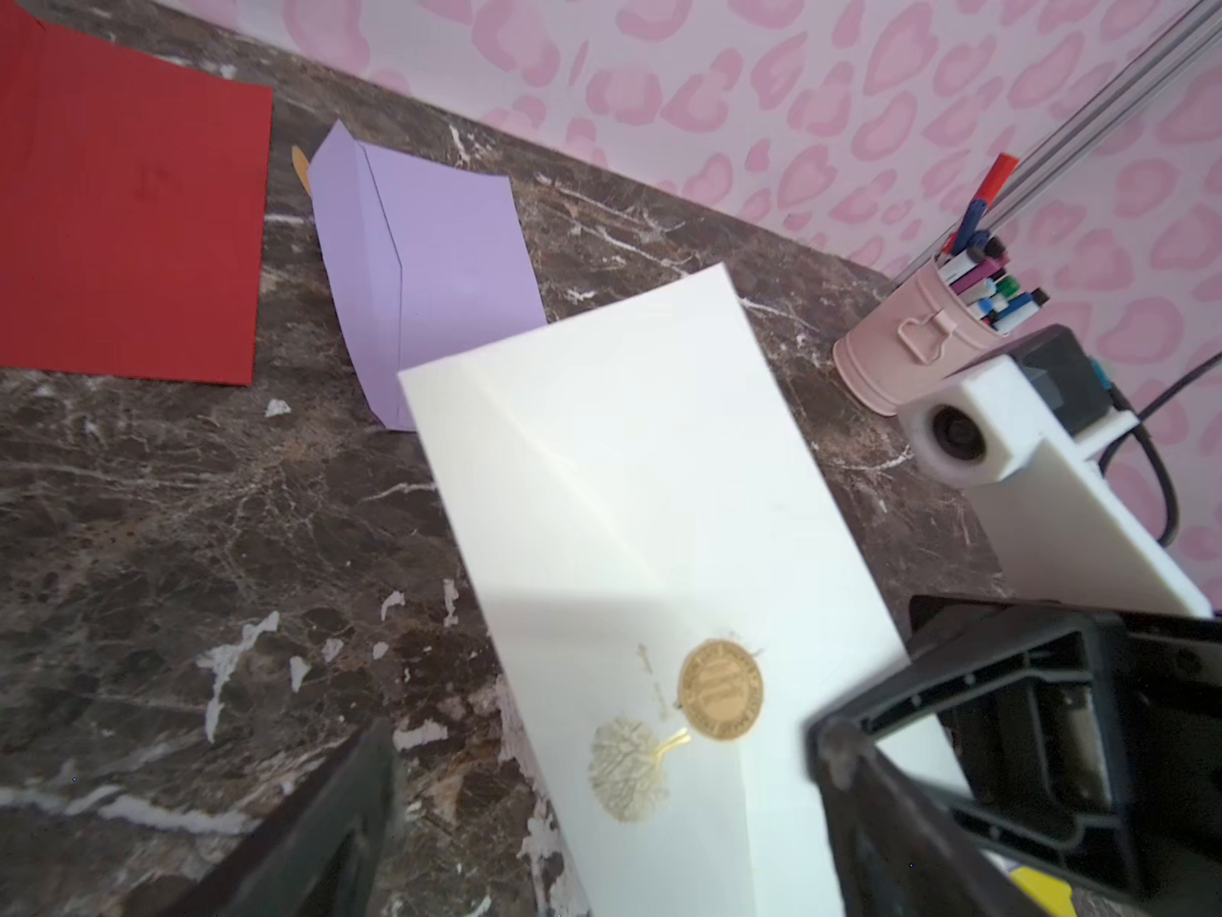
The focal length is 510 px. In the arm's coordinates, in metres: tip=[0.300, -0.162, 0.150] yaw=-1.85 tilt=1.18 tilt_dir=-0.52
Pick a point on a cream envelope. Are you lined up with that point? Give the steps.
Cream envelope: pixel (651, 529)
Where the gripper would land if lowered straight down: (424, 810)
Error right in the picture ≈ 0.021 m
Error up in the picture ≈ 0.056 m
Picture right, in the arm's axes = (cos(yaw), sin(yaw)) = (cos(-1.85), sin(-1.85)) = (-0.276, -0.961)
Picture up, in the arm's axes = (-sin(yaw), cos(yaw)) = (0.961, -0.276)
Move = error right × picture right + error up × picture up = 0.021 × (-0.276, -0.961) + 0.056 × (0.961, -0.276) = (0.048, -0.036) m
Goal = tip + move = (0.300, -0.162) + (0.048, -0.036) = (0.348, -0.198) m
Distance to move = √(0.048² + (-0.036)²) = 0.060 m
Lined up (within 0.02 m)? 0.060 ≥ 0.02, so no
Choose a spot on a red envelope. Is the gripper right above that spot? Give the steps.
Red envelope: pixel (81, 160)
Where the gripper would land if lowered straight down: (424, 810)
Error right in the picture ≈ -0.213 m
Error up in the picture ≈ 0.236 m
Picture right, in the arm's axes = (cos(yaw), sin(yaw)) = (cos(-1.85), sin(-1.85)) = (-0.276, -0.961)
Picture up, in the arm's axes = (-sin(yaw), cos(yaw)) = (0.961, -0.276)
Move = error right × picture right + error up × picture up = -0.213 × (-0.276, -0.961) + 0.236 × (0.961, -0.276) = (0.286, 0.140) m
Goal = tip + move = (0.300, -0.162) + (0.286, 0.140) = (0.586, -0.022) m
Distance to move = √(0.286² + 0.140²) = 0.318 m
Lined up (within 0.02 m)? 0.318 ≥ 0.02, so no
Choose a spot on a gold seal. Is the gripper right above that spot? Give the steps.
Gold seal: pixel (722, 689)
Where the gripper would land if lowered straight down: (424, 810)
Error right in the picture ≈ 0.047 m
Error up in the picture ≈ 0.020 m
Picture right, in the arm's axes = (cos(yaw), sin(yaw)) = (cos(-1.85), sin(-1.85)) = (-0.276, -0.961)
Picture up, in the arm's axes = (-sin(yaw), cos(yaw)) = (0.961, -0.276)
Move = error right × picture right + error up × picture up = 0.047 × (-0.276, -0.961) + 0.020 × (0.961, -0.276) = (0.006, -0.051) m
Goal = tip + move = (0.300, -0.162) + (0.006, -0.051) = (0.306, -0.213) m
Distance to move = √(0.006² + (-0.051)²) = 0.051 m
Lined up (within 0.02 m)? 0.051 ≥ 0.02, so no
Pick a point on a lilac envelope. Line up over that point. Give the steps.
Lilac envelope: pixel (427, 262)
Where the gripper would land if lowered straight down: (424, 810)
Error right in the picture ≈ -0.058 m
Error up in the picture ≈ 0.267 m
Picture right, in the arm's axes = (cos(yaw), sin(yaw)) = (cos(-1.85), sin(-1.85)) = (-0.276, -0.961)
Picture up, in the arm's axes = (-sin(yaw), cos(yaw)) = (0.961, -0.276)
Move = error right × picture right + error up × picture up = -0.058 × (-0.276, -0.961) + 0.267 × (0.961, -0.276) = (0.273, -0.018) m
Goal = tip + move = (0.300, -0.162) + (0.273, -0.018) = (0.573, -0.180) m
Distance to move = √(0.273² + (-0.018)²) = 0.274 m
Lined up before moving (within 0.02 m)? 0.274 ≥ 0.02, so no
